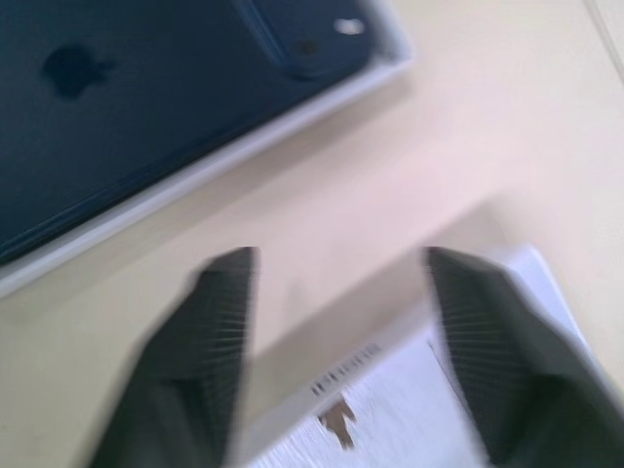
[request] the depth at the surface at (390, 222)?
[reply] 164 mm
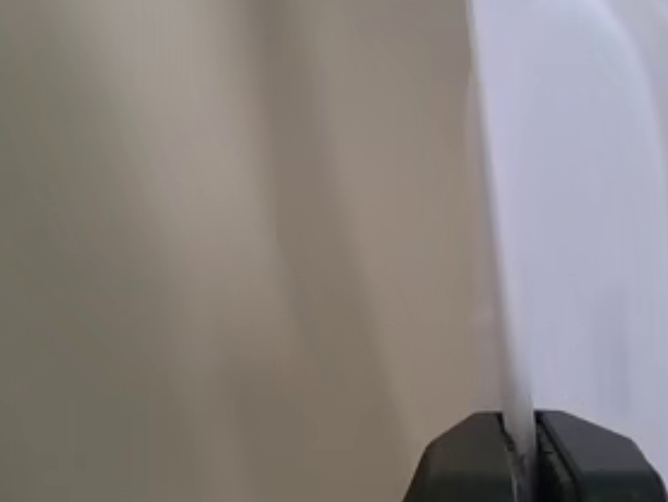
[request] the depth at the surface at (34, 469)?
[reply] 116 mm
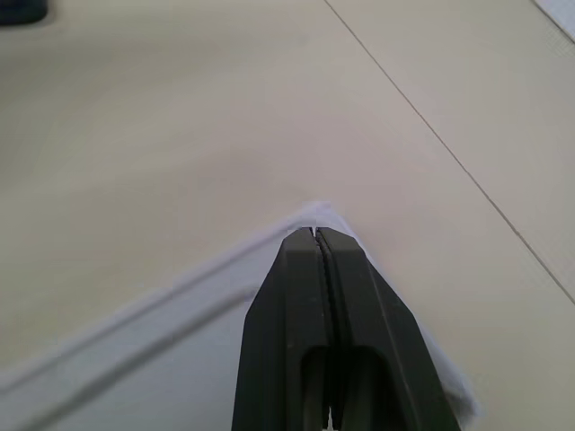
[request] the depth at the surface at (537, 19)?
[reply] 302 mm
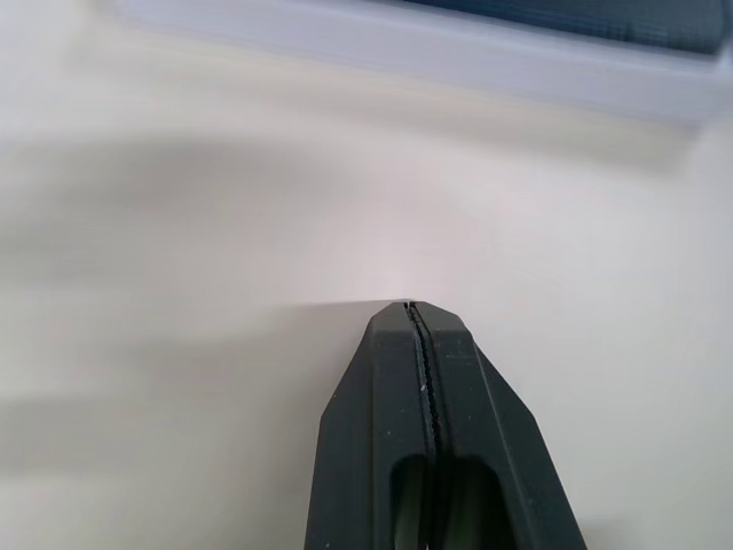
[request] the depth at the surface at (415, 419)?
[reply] 62 mm
